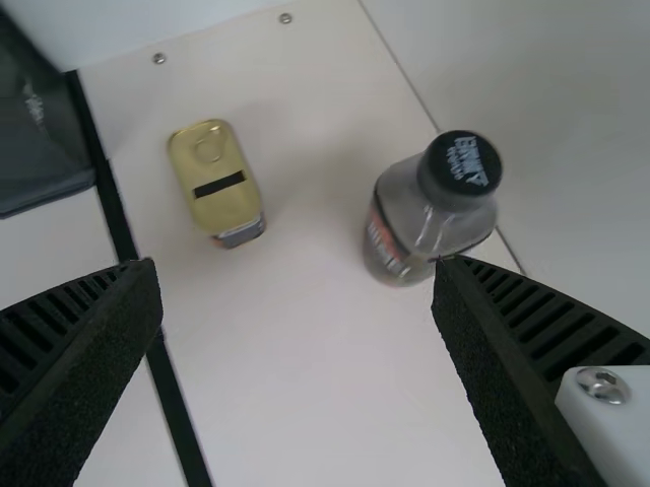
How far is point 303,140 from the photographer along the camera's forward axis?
0.381m

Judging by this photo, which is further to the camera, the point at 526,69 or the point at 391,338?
the point at 526,69

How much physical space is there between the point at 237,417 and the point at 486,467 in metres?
0.195

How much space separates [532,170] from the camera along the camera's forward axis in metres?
0.379

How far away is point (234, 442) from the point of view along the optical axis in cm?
30.0

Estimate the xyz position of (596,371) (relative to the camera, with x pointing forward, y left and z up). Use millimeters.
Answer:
(63, -43, -20)

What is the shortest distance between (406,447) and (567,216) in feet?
0.823

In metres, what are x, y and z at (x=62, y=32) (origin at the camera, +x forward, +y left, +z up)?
(0.361, 0.241, 0.193)

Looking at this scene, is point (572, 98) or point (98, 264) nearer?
point (98, 264)

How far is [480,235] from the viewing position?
0.227 m

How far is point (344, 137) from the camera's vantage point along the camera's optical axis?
1.257ft

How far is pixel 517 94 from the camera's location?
15.94 inches

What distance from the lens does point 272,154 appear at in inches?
14.77

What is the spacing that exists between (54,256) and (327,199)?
24.1cm

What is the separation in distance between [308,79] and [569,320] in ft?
1.230

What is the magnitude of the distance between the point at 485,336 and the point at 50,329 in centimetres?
8.9

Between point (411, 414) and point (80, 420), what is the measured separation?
0.280 metres

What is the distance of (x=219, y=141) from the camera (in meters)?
0.326

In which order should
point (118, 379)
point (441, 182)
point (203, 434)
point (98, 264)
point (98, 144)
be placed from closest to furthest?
point (118, 379)
point (441, 182)
point (203, 434)
point (98, 264)
point (98, 144)

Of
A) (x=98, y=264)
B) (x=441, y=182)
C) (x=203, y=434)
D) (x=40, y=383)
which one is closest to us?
(x=40, y=383)

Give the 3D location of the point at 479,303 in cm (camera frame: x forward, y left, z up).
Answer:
(9.1, -3.5, -1.4)

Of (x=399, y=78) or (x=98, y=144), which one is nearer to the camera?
(x=98, y=144)

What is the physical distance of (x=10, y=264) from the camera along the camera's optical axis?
0.335 metres
